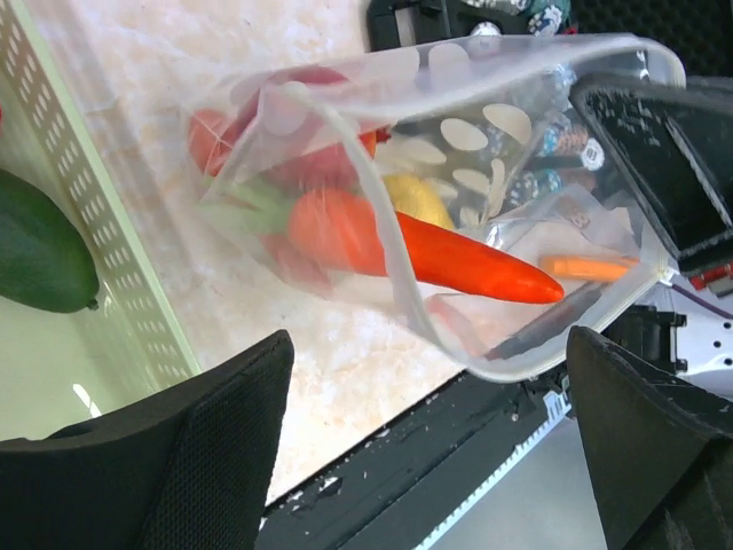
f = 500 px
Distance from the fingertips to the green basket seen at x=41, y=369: 278 millimetres.
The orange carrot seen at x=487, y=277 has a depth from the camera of 226 millimetres.
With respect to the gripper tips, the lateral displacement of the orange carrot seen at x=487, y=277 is 25 millimetres right.
